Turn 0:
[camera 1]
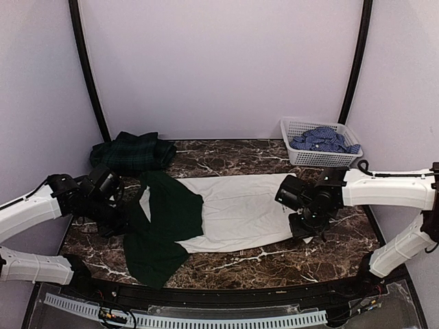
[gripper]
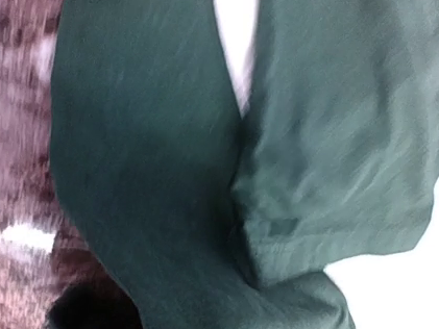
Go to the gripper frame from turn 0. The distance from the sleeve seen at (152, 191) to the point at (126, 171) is 1.6 centimetres.
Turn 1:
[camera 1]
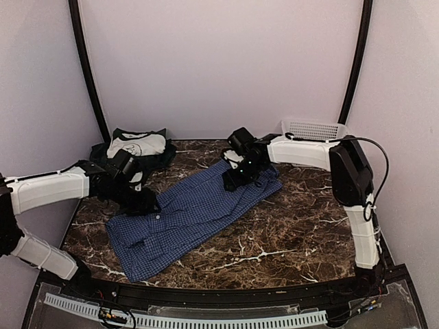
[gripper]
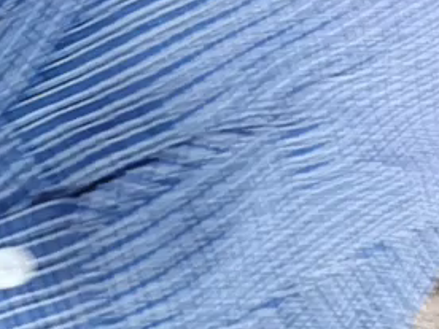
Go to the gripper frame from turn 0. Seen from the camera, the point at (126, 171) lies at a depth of 16.0 centimetres.
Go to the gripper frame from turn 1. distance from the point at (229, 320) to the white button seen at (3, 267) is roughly 7.9 centimetres
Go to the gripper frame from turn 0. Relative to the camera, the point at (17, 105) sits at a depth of 13.9 centimetres.
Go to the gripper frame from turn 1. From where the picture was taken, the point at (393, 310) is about 23.0 centimetres away.
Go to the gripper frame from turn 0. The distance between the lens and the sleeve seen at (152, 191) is 16.6 centimetres.
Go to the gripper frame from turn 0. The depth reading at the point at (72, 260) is 16.2 centimetres.
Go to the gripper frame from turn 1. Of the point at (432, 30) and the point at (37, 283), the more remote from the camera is the point at (432, 30).
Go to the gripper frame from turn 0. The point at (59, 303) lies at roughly 16.0 centimetres from the camera.
